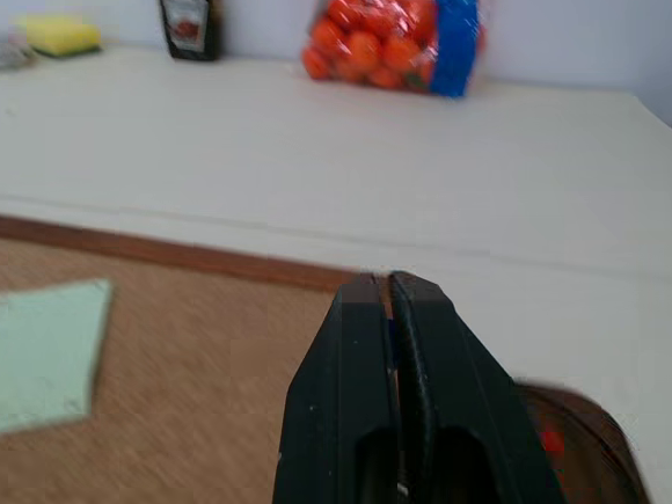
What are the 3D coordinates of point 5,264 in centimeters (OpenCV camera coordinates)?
(-16.8, 0.7, 23.1)

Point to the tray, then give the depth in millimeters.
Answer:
[591, 450], 169 millimeters

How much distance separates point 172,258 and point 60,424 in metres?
0.099

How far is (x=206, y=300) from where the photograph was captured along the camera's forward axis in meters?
0.219

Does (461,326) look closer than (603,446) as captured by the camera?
Yes

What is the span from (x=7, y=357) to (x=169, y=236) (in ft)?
0.368

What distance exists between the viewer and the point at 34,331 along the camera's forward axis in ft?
0.643

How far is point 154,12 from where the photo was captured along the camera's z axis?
603 millimetres

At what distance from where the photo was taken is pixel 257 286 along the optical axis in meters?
0.230

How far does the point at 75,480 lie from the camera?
0.147 m

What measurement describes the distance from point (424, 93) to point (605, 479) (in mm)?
455

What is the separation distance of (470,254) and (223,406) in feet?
0.582

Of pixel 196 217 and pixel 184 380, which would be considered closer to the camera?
pixel 184 380

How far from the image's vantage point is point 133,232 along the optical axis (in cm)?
28.0

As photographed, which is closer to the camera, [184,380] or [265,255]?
[184,380]

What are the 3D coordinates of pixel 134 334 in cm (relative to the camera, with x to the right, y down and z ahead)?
(-8.8, 3.6, 19.9)

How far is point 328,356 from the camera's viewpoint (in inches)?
2.76

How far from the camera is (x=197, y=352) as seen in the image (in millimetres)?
194
